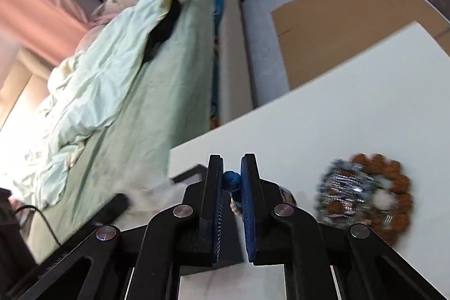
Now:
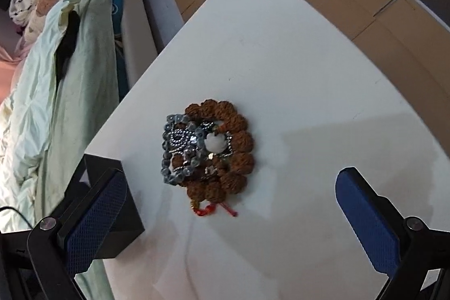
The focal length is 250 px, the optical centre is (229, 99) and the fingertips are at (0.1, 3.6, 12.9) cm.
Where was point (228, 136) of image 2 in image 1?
[397, 197]
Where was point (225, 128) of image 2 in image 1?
[395, 188]
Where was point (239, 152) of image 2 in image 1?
[402, 213]
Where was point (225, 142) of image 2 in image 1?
[391, 200]
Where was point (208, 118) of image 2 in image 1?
[376, 173]
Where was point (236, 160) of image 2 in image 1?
[399, 221]
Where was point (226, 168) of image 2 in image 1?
[382, 224]
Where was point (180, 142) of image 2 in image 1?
[343, 189]
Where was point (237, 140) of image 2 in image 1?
[403, 202]
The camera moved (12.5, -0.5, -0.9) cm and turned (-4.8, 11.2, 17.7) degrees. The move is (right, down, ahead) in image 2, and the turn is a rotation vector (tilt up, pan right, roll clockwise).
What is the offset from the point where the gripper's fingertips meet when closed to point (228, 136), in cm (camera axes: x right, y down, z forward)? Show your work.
In image 1: (397, 197)
Lens distortion: too large to triangulate
Depth by eye ~ 21.0 cm
Right of the camera = (x - centre x) * depth / focal length = (228 - 229) * 21.0 / 250 = -0.1 cm
Down from the camera = (y - centre y) * depth / focal length = (136 - 99) * 21.0 / 250 = 3.1 cm
Offset = (right, down, depth) - fingertips = (-0.1, 3.1, 21.0) - (0.1, 3.6, 12.9) = (-0.2, -0.5, 8.1) cm
Between the fingers? no
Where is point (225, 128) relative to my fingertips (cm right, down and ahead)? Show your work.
In image 1: (395, 188)
Lens distortion: too large to triangulate
Depth by eye ~ 21.2 cm
Right of the camera = (x - centre x) * depth / focal length = (225 - 229) * 21.2 / 250 = -0.3 cm
Down from the camera = (y - centre y) * depth / focal length = (128 - 99) * 21.2 / 250 = 2.5 cm
Offset = (right, down, depth) - fingertips = (-0.3, 2.5, 21.2) - (0.1, 3.6, 12.9) = (-0.4, -1.1, 8.3) cm
Between the fingers? no
